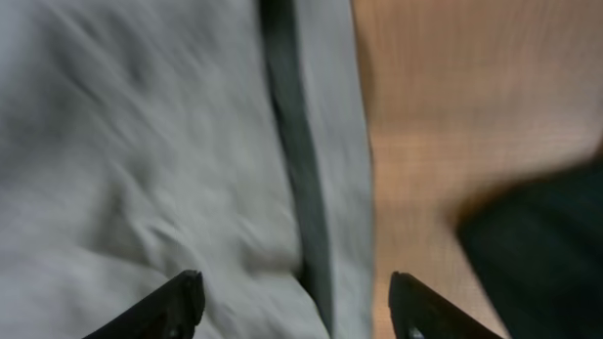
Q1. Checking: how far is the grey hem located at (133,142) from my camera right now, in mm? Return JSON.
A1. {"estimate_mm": 164}

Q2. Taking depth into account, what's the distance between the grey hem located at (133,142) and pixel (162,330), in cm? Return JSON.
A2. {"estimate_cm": 12.1}

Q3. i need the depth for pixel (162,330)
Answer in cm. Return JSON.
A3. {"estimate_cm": 7.0}

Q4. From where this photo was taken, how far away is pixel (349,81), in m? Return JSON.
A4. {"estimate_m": 0.142}

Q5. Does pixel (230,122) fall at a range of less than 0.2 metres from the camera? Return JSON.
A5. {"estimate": true}

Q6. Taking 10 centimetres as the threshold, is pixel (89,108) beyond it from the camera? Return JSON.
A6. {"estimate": true}

